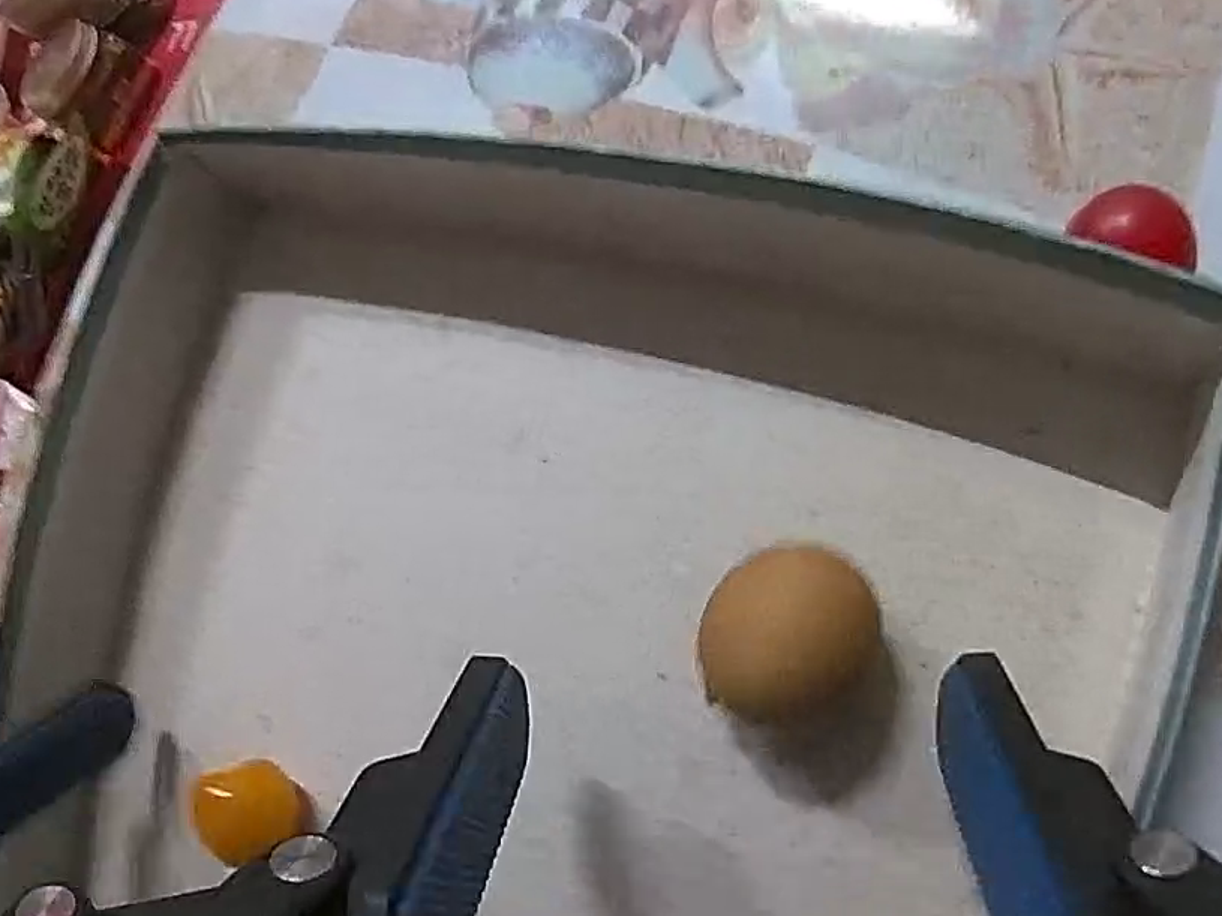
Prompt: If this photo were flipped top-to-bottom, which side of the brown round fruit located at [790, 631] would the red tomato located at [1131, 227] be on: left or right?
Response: right

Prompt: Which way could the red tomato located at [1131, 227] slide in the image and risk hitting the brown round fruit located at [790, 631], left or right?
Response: left

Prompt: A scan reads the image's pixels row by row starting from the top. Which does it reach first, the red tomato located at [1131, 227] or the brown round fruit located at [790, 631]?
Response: the red tomato

